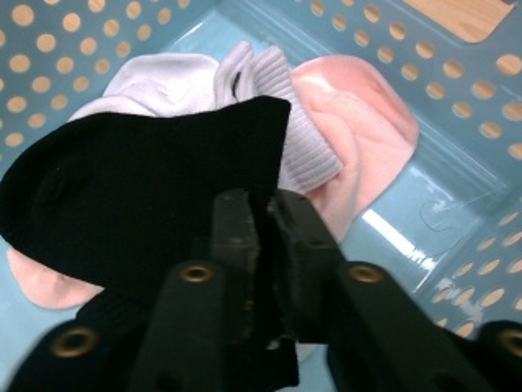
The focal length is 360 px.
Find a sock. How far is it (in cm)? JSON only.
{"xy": [106, 191], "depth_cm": 16.9}
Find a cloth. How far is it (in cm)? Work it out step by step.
Pixel: (356, 110)
Edge pixels: (348, 56), (368, 205)
Apparent size = sqrt((368 - 348)^2 + (205 - 56)^2) = 150 px
Physical size: about 7.6 cm
Distance = focal length * physical size / apparent size = 360 * 7.6 / 150 = 18.2 cm
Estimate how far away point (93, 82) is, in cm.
19.3
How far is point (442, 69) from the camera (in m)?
0.157
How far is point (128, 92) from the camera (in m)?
0.196
